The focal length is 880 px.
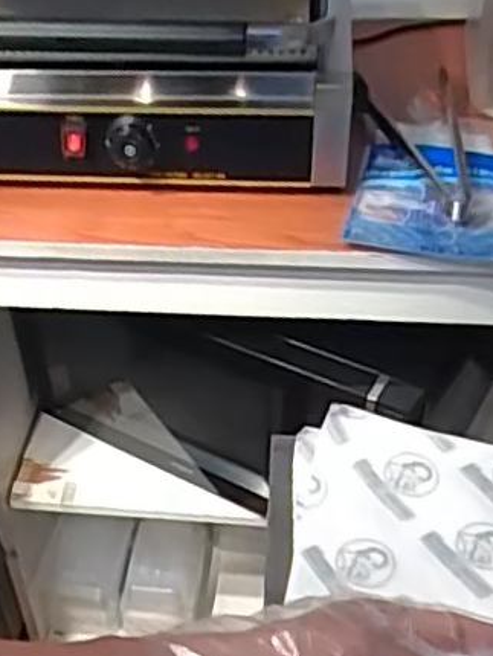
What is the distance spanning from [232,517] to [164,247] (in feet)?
1.508

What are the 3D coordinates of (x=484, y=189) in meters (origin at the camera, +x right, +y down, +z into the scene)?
(0.241, -0.140, 0.917)

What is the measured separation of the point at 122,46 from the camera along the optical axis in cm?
79.2

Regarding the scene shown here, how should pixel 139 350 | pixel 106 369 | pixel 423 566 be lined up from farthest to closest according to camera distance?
1. pixel 106 369
2. pixel 139 350
3. pixel 423 566

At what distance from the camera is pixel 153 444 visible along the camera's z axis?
1200 millimetres

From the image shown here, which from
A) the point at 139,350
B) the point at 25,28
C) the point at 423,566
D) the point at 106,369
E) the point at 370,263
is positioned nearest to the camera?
the point at 423,566

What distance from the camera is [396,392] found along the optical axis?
3.108 ft

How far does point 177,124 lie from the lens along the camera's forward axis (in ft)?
2.893

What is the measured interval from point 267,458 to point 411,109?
0.459 meters

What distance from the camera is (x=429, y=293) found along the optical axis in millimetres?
890

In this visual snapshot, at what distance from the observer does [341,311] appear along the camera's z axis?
92.1cm

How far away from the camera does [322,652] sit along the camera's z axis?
1.303ft

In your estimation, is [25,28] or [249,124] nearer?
[25,28]

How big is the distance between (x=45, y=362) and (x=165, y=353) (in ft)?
0.857

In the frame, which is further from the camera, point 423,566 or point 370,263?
point 370,263

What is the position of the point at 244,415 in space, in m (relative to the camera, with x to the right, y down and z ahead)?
(-0.002, 0.108, 1.083)

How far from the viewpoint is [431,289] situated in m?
0.884

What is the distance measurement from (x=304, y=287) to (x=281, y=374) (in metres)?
0.122

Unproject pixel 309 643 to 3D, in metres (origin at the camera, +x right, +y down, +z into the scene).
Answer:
(0.028, 0.144, 0.400)

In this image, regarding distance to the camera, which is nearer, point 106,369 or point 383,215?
point 383,215

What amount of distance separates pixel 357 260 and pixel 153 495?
512 mm

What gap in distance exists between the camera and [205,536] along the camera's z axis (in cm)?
144.1

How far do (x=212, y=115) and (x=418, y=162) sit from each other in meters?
0.222
